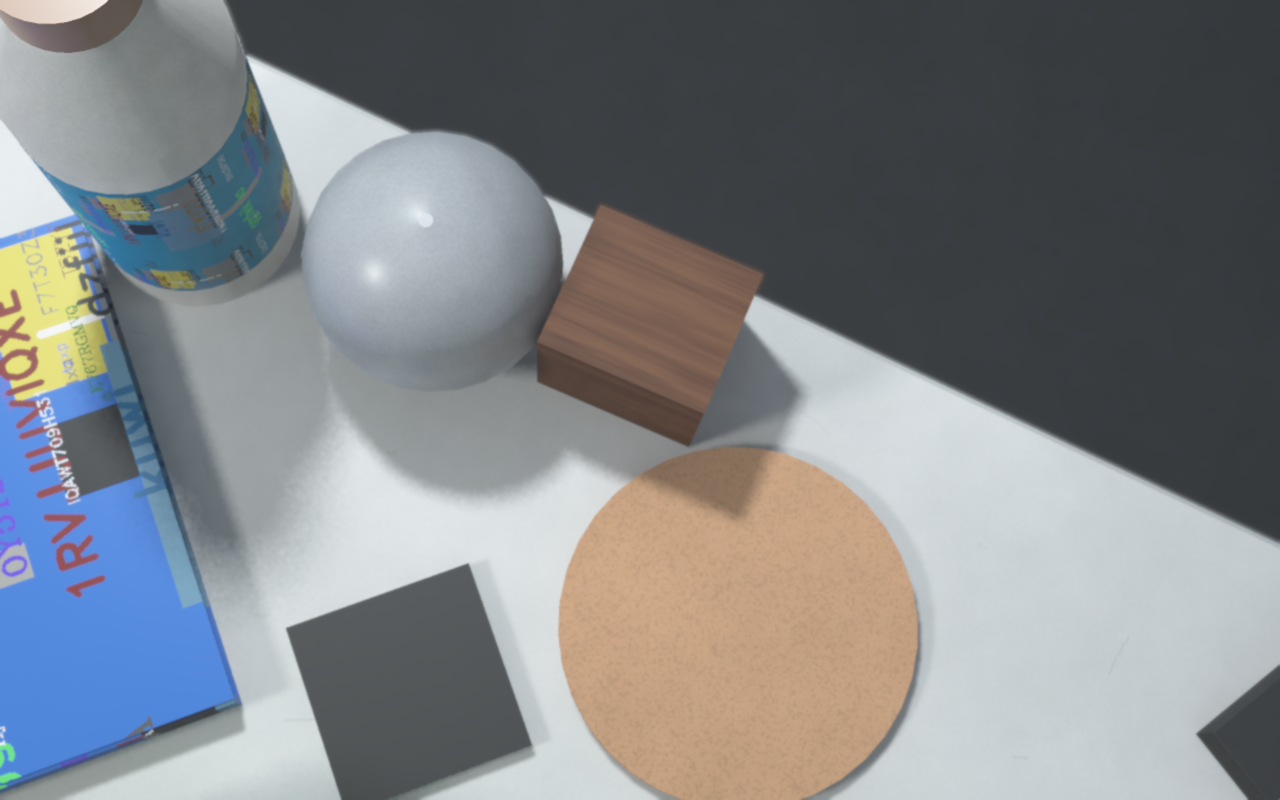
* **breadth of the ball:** 0.063 m
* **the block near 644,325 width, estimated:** 0.045 m
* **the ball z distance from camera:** 0.403 m
